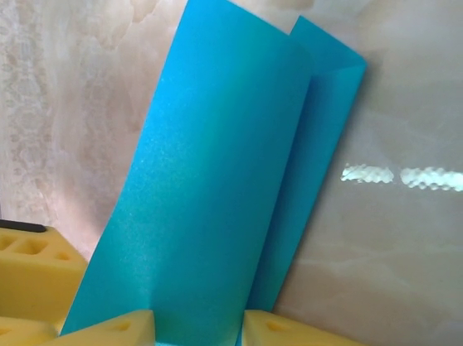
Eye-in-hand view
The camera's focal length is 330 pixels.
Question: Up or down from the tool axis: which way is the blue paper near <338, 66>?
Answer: up

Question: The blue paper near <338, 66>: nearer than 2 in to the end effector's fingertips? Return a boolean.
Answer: false

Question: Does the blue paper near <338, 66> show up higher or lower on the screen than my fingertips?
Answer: higher

